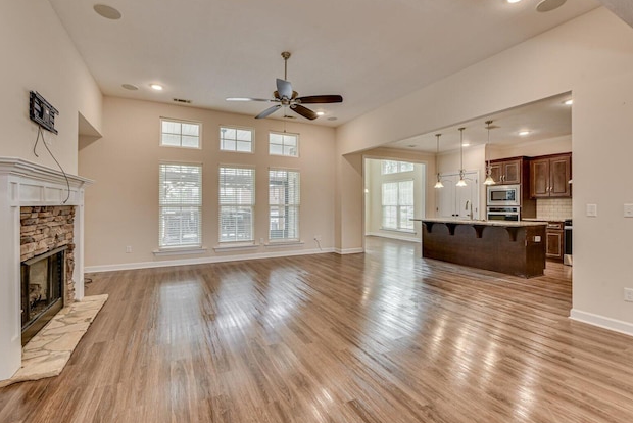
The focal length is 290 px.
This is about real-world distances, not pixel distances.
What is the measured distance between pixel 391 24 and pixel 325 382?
3.57 m

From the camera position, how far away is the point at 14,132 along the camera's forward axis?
2.34 metres

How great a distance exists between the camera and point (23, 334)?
253 centimetres

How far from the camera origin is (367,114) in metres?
6.40

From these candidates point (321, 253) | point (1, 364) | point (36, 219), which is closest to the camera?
point (1, 364)

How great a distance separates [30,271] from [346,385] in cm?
304

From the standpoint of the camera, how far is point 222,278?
4.95m

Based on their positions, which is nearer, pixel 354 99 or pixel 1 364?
pixel 1 364

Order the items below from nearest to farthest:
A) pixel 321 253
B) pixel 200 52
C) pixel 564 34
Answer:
pixel 564 34 → pixel 200 52 → pixel 321 253

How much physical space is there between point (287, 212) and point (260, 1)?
4.72 meters

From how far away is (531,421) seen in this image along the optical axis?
5.58 feet

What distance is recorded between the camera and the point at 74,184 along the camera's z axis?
3.58 meters

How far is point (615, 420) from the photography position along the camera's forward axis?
1712mm

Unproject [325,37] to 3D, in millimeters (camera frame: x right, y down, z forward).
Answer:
(103, -2080, 3517)

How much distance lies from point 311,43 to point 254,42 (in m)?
0.70

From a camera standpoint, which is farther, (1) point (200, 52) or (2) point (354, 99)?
(2) point (354, 99)

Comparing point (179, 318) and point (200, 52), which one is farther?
point (200, 52)

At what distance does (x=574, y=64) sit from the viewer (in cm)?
314

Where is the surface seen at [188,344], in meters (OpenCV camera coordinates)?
(-1.15, 1.20, 2.63)

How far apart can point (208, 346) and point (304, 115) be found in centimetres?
329

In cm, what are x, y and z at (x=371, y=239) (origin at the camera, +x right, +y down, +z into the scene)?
(199, 103, 1078)

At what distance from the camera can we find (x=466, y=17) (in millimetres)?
3144

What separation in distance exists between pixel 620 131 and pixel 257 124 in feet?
19.2
